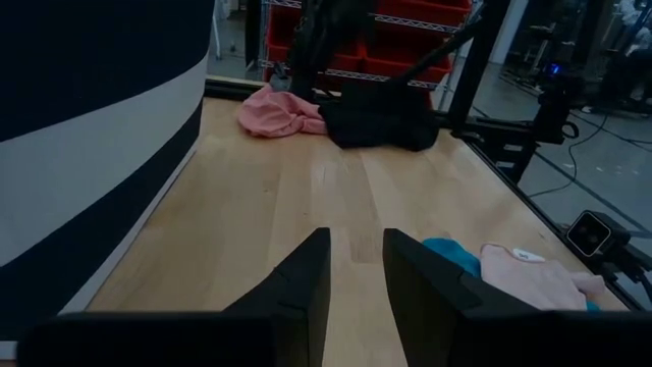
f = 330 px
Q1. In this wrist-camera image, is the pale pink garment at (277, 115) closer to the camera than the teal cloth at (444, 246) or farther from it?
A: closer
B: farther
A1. B: farther

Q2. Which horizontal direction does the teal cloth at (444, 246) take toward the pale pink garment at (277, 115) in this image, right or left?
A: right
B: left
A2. B: left

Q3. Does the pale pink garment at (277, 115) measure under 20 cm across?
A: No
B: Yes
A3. B: Yes

